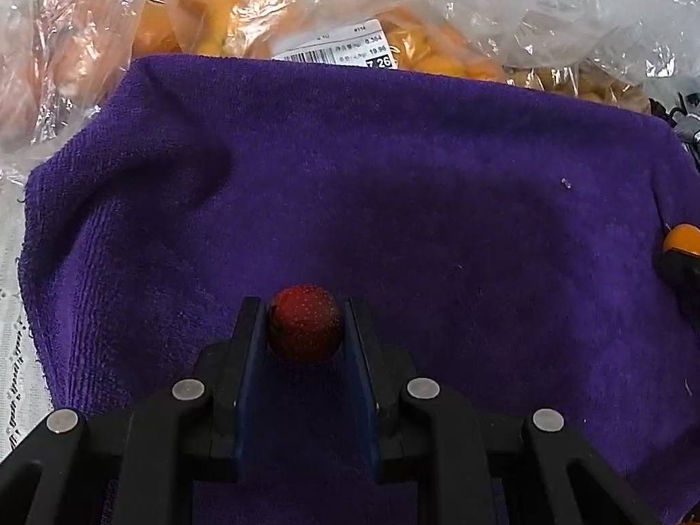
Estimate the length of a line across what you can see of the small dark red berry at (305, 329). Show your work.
Real size ≈ 2.3 cm
Edges: (305, 284), (305, 364)
Apparent size = 364 - 284 = 80 px
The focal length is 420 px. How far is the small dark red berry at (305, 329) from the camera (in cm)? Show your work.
Distance = focal length · real size / apparent size = 420 · 2.3 / 80 = 12.1 cm
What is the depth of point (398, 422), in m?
0.072
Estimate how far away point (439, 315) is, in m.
0.144
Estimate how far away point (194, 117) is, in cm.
15.8
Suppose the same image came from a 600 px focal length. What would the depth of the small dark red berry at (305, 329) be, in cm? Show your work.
Distance = focal length · real size / apparent size = 600 · 2.3 / 80 = 17.2 cm
